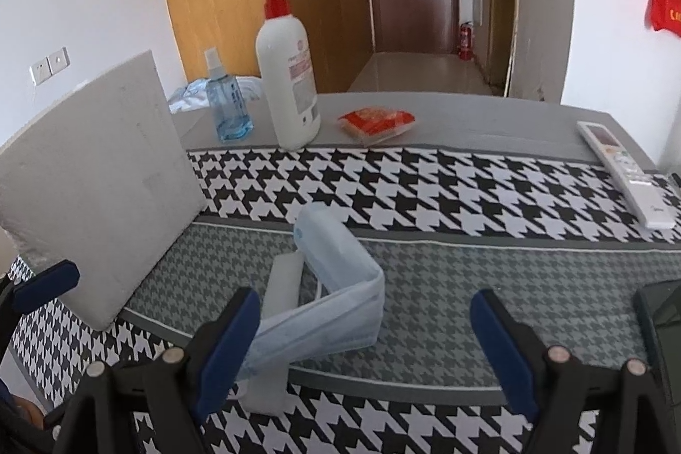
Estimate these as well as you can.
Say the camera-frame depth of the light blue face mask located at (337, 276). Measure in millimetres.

175 mm.

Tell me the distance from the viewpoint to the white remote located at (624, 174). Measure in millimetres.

228 mm.

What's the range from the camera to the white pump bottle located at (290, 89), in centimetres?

28.8 cm.

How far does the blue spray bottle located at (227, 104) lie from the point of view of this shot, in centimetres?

34.3 cm.

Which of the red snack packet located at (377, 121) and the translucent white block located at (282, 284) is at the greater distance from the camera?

The red snack packet.

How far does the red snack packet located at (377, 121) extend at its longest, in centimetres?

7.7 cm.

